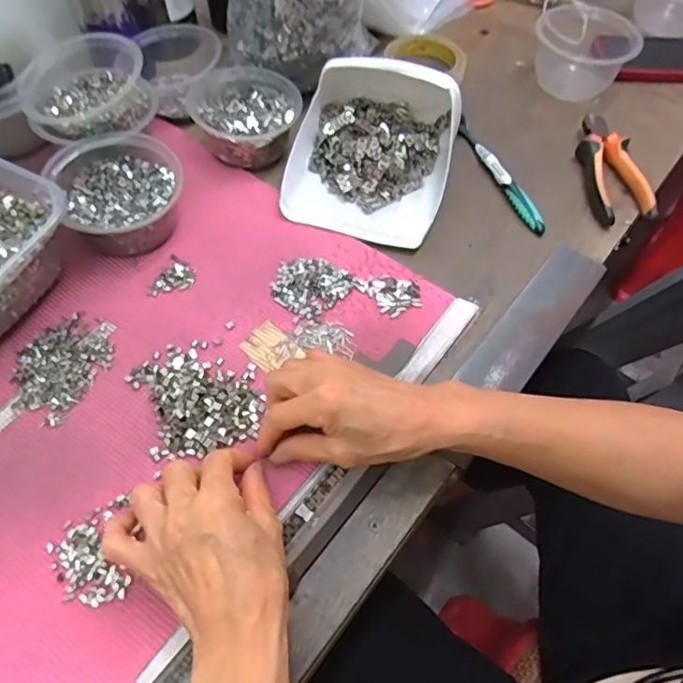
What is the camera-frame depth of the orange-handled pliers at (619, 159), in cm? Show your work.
Opposite edges: (583, 119), (614, 223)
Actual span parallel to the image plane ≈ 11.4 cm
Span in the image = √((614 - 583)² + (223 - 119)²) = 109 px
Focal length ≈ 540 px
Distance from the camera = focal length × actual span / span in the image = 540 × 11.4 / 109 = 56.5 cm
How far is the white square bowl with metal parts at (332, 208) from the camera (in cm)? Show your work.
Opposite edges: (398, 59), (351, 236)
Actual span parallel to the image plane ≈ 18.0 cm
Span in the image = √((398 - 351)² + (236 - 59)²) = 183 px
Distance from the camera = focal length × actual span / span in the image = 540 × 18.0 / 183 = 53.1 cm
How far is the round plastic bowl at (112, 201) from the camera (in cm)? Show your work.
Opposite edges: (42, 175), (183, 175)
Actual span parallel to the image plane ≈ 13.0 cm
Span in the image = 183 - 42 = 141 px
Distance from the camera = focal length × actual span / span in the image = 540 × 13.0 / 141 = 49.8 cm
